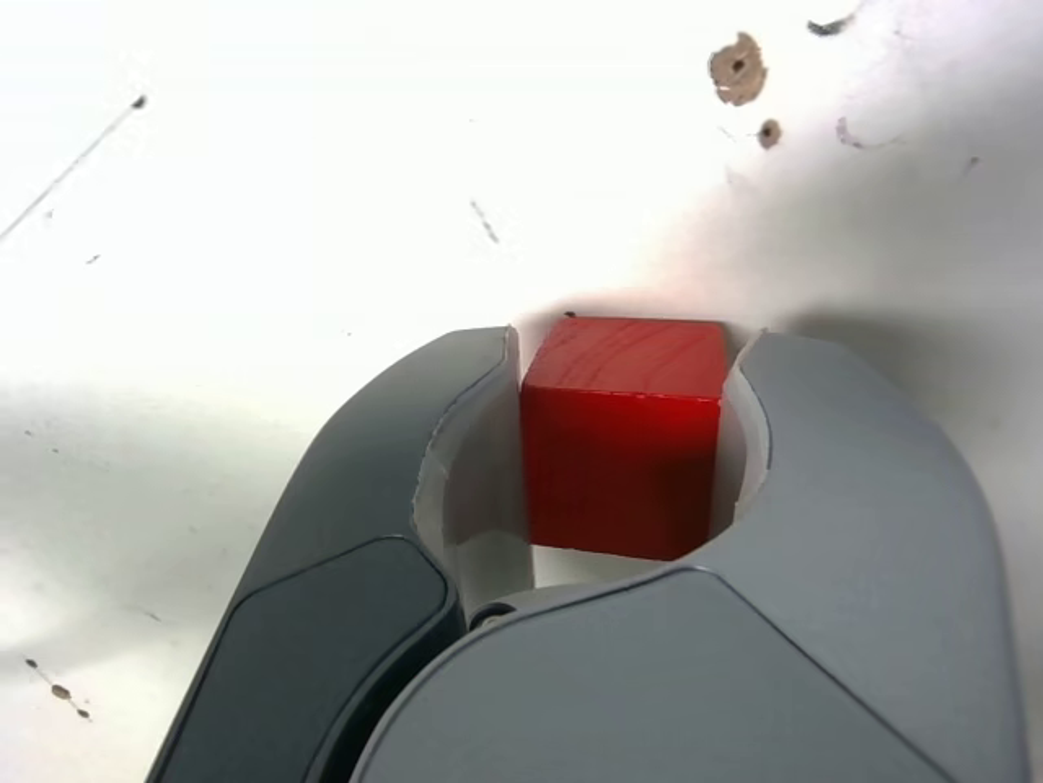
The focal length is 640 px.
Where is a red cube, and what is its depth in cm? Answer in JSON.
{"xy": [621, 392], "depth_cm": 11.8}
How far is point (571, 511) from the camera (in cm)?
13.1
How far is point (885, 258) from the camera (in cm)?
13.9
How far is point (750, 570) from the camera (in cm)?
6.3
